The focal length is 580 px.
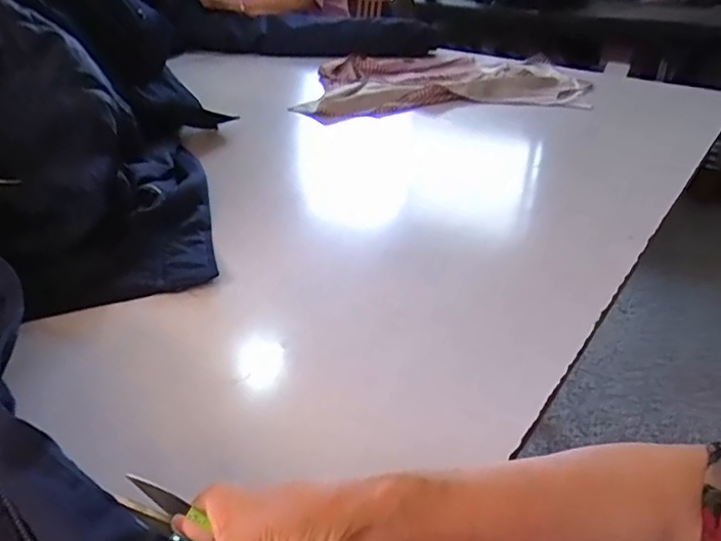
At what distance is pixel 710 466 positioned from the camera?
34.4 centimetres

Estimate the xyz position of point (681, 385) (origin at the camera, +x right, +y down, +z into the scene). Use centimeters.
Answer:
(92.3, 33.1, 167.4)

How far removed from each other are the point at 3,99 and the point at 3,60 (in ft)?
0.15

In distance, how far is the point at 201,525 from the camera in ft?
0.98

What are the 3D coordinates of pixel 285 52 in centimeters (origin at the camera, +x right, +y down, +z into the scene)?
(-22.7, -65.5, 175.3)

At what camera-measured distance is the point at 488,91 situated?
134.9 centimetres

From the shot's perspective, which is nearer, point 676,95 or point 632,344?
point 676,95

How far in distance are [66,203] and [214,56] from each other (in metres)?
1.38

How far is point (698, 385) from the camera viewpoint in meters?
1.68

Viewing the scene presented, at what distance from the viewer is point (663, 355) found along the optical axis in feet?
5.89

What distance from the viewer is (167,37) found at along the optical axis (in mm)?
987

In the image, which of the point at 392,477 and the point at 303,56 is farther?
the point at 303,56

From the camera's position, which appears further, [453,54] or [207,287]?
[453,54]

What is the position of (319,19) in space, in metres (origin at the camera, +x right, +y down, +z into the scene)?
(-0.117, -0.709, 1.648)

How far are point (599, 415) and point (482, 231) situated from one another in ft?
3.35

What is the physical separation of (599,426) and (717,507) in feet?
4.23

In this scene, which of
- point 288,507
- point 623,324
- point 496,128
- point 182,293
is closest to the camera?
point 288,507

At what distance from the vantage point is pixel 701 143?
6.248ft

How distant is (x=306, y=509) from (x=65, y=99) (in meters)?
0.55

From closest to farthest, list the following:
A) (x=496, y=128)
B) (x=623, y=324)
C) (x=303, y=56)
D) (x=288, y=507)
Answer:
(x=288, y=507) < (x=496, y=128) < (x=303, y=56) < (x=623, y=324)

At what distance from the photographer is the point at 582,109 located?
4.566ft

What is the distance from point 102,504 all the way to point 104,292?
33.7 centimetres

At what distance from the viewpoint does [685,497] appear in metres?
0.34
